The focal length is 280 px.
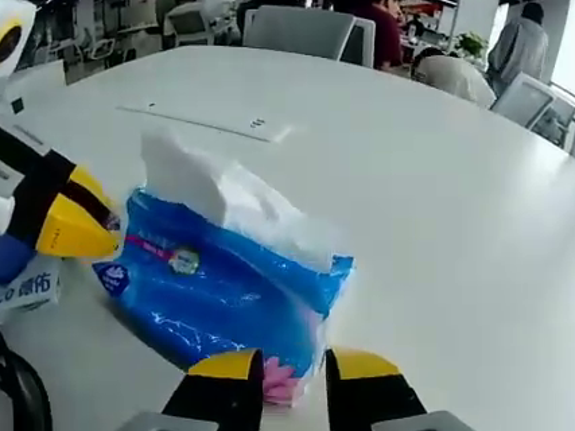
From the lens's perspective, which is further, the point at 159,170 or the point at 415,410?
the point at 159,170

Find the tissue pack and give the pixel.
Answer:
(224, 286)

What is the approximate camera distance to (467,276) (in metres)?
0.191

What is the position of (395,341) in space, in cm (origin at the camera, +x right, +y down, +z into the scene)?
(6.5, 7.5, 15.1)

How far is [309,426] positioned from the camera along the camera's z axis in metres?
0.112

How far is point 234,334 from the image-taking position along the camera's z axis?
125 millimetres

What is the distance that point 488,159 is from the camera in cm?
36.6

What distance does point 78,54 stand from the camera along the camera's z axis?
121.85 inches

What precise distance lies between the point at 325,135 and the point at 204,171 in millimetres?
250

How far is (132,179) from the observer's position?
9.91 inches

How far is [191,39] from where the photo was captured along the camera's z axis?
2.427m

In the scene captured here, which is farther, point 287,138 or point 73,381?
point 287,138

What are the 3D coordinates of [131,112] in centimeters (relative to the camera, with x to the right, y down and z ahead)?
(-25.0, -16.7, 38.7)

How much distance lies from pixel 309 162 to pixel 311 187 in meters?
0.044

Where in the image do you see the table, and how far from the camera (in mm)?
[480, 218], 249 mm

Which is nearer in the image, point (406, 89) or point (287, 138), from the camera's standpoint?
point (287, 138)

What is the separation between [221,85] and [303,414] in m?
0.528

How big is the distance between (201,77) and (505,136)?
69.0 cm

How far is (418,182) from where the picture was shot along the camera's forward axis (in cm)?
28.5
